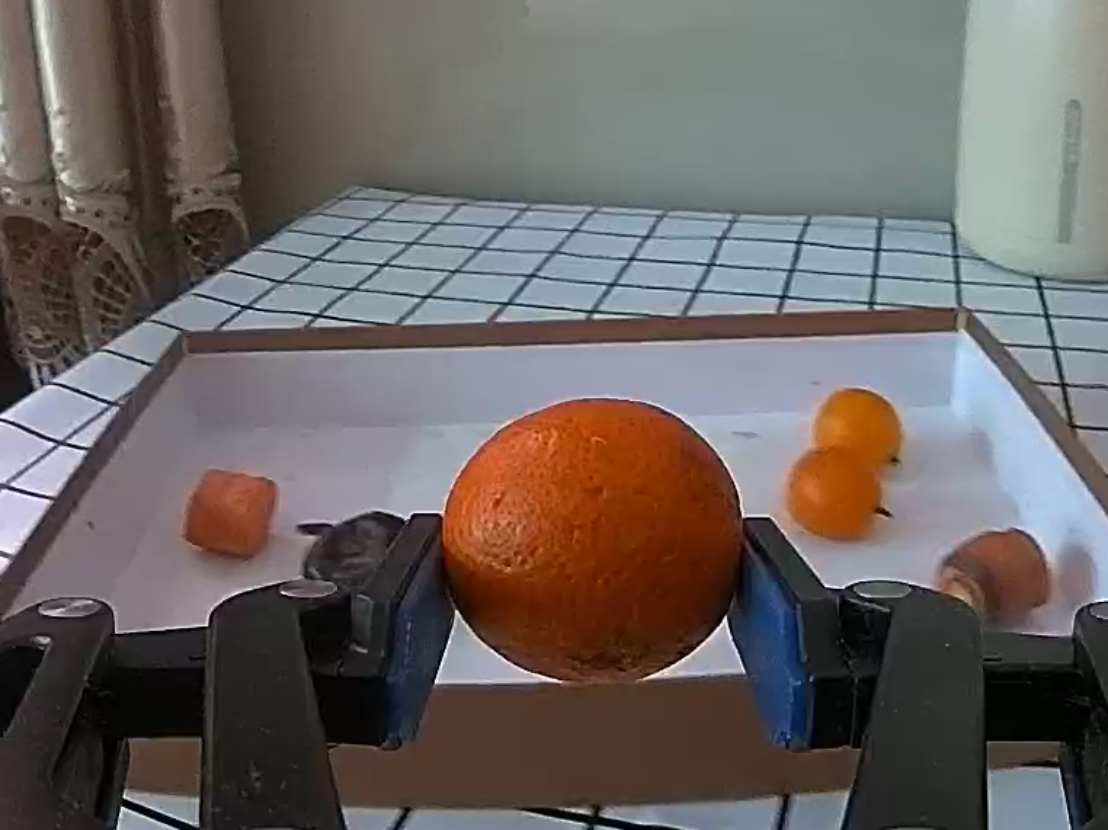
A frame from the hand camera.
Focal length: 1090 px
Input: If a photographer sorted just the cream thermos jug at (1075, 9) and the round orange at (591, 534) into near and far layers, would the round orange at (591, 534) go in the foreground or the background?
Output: The foreground.
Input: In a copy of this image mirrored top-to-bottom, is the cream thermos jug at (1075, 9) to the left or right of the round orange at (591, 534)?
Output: Right.
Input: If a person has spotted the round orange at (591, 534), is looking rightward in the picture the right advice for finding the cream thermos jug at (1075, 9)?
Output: Yes.
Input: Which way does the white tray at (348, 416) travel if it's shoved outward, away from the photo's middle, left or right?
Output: Left.
